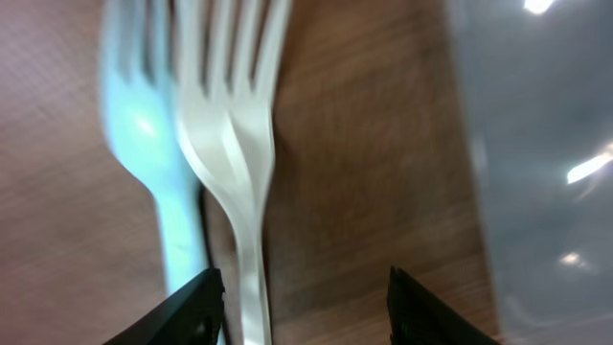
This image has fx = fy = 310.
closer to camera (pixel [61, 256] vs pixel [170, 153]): pixel [170, 153]
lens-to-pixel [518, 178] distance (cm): 11
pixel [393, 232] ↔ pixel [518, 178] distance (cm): 5
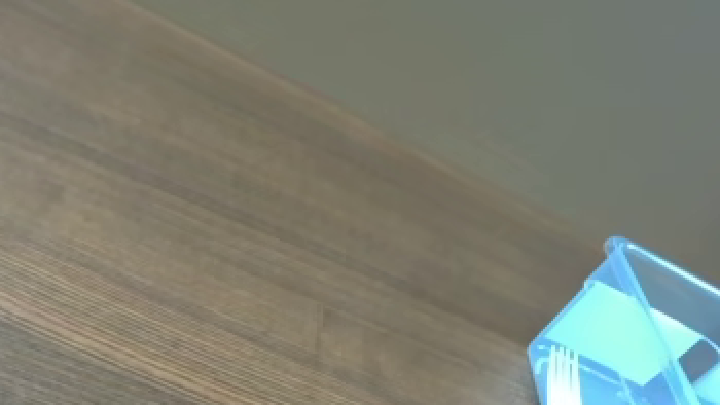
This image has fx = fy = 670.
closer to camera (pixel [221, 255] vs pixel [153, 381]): pixel [153, 381]
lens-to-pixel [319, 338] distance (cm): 38
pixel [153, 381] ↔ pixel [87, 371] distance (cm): 3
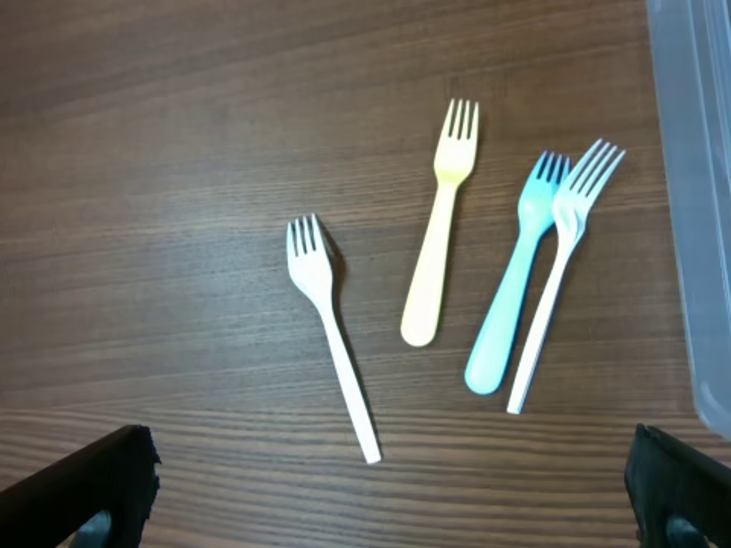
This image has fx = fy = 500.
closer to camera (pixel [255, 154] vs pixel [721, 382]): pixel [721, 382]
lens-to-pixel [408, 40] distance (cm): 35
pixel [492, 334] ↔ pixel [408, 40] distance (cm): 21
